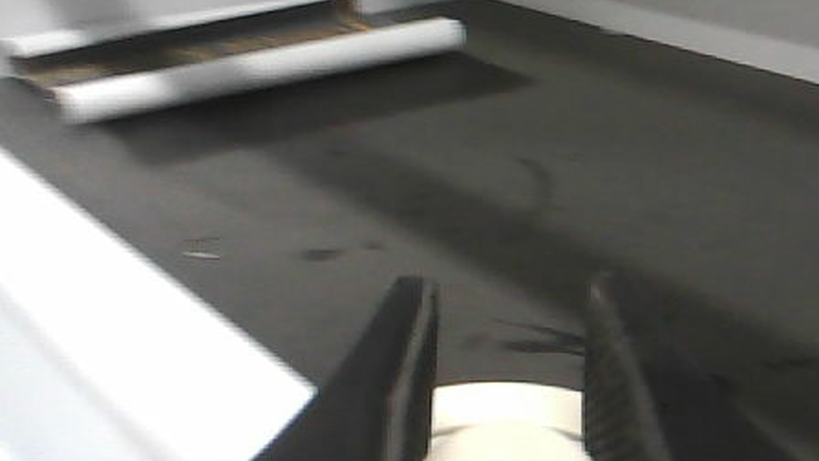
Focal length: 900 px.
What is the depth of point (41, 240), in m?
0.553
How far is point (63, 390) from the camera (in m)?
0.516
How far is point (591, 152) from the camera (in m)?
0.768
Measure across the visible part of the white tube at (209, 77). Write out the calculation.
True size ~ 41.6 cm
Endpoints: (60, 107), (463, 27)
Size in the image = sqrt((463 - 60)**2 + (107 - 27)**2) = 411 px
